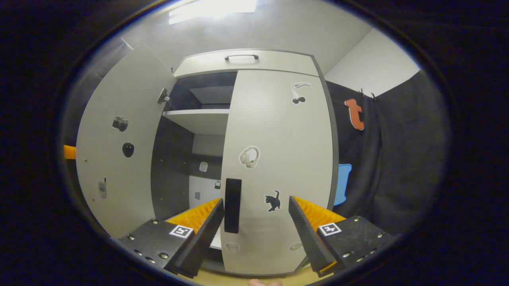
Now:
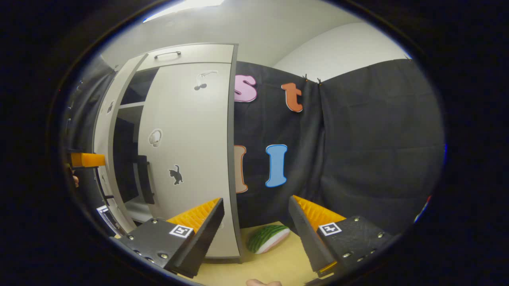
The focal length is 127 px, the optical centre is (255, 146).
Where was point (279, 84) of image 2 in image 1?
[342, 100]
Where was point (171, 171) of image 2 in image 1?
[267, 197]
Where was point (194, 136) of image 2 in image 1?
[300, 157]
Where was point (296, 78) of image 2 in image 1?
[353, 93]
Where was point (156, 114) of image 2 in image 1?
[247, 127]
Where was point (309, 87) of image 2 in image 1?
[367, 104]
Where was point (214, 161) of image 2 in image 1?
[318, 185]
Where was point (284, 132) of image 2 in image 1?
[349, 152]
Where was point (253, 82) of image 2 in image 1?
hidden
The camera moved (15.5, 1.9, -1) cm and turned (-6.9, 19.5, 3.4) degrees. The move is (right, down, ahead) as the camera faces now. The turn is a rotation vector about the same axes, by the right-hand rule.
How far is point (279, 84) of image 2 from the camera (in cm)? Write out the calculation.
In image 1: (342, 100)
Lens distortion: too large to triangulate
Depth by eye ≈ 82.1 cm
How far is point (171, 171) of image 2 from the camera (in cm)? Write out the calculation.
In image 1: (267, 197)
Lens distortion: too large to triangulate
Depth by eye ≈ 26.4 cm
